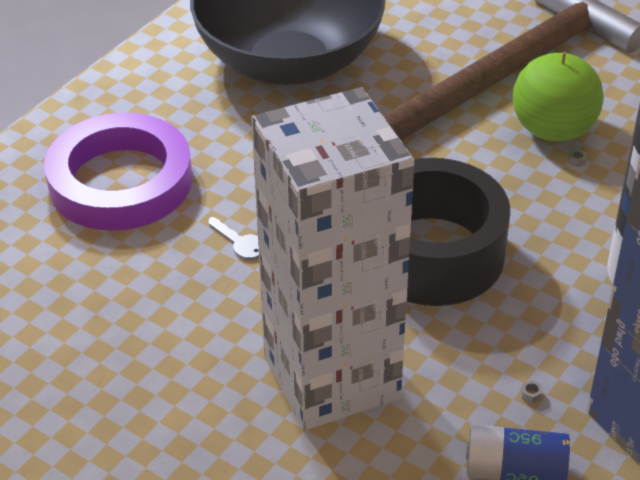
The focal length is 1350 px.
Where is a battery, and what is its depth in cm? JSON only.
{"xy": [517, 454], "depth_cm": 82.7}
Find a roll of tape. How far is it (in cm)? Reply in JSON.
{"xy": [467, 209], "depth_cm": 100.2}
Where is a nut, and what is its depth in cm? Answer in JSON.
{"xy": [577, 158], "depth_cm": 106.2}
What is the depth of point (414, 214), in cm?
101.8
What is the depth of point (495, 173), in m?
1.060
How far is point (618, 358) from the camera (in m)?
0.830
